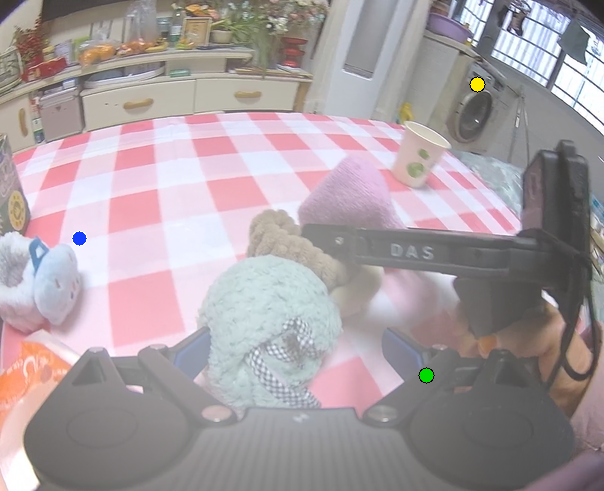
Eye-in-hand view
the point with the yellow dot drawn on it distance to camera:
128 cm
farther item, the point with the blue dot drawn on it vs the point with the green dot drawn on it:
the point with the blue dot drawn on it
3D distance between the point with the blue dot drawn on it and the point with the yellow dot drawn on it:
208 cm
